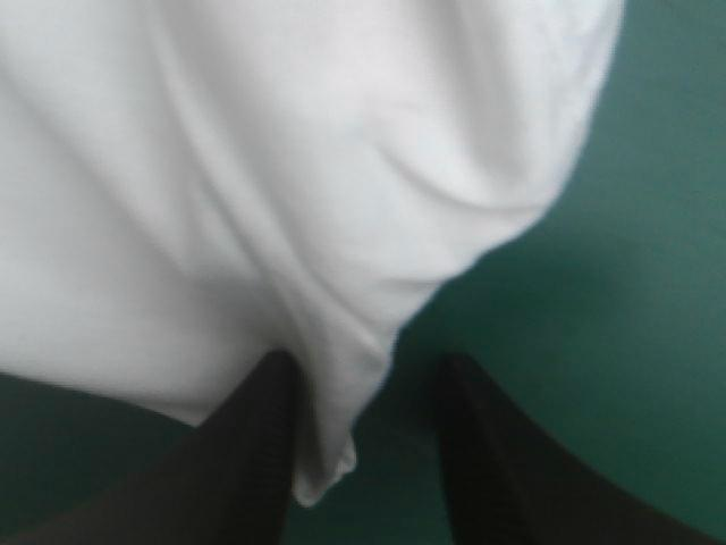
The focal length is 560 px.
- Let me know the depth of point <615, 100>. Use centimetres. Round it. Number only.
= 9
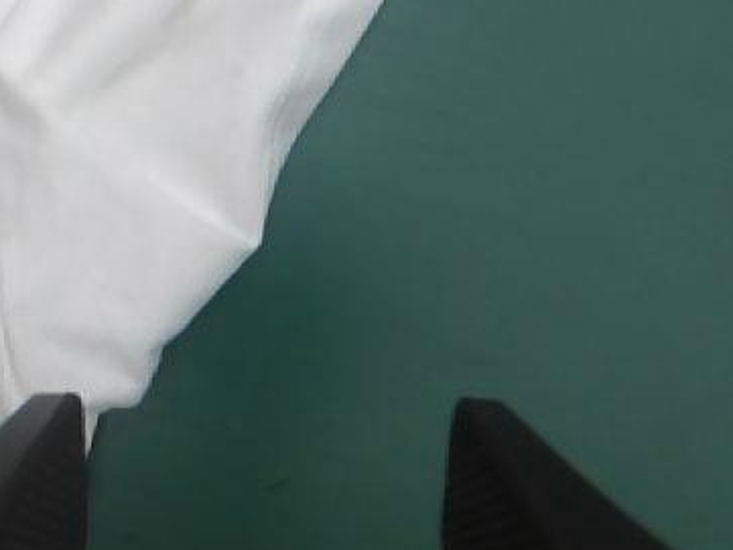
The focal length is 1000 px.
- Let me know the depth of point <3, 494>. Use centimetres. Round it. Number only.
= 9
